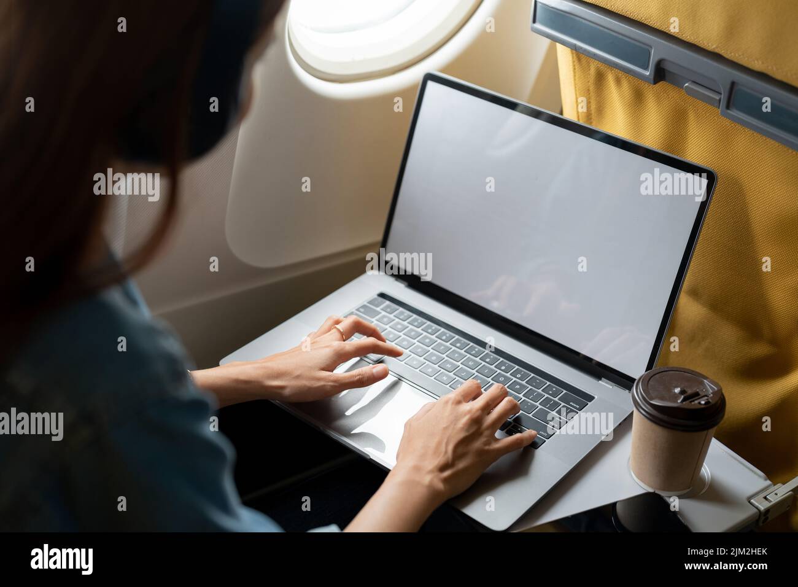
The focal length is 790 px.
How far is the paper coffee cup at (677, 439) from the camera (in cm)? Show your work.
Endpoints: (675, 367), (675, 495)
Physical size ~ 12.9 cm
Size in the image = 495 - 367 = 128 px
Distance = focal length * physical size / size in the image = 790 * 12.9 / 128 = 79.6 cm
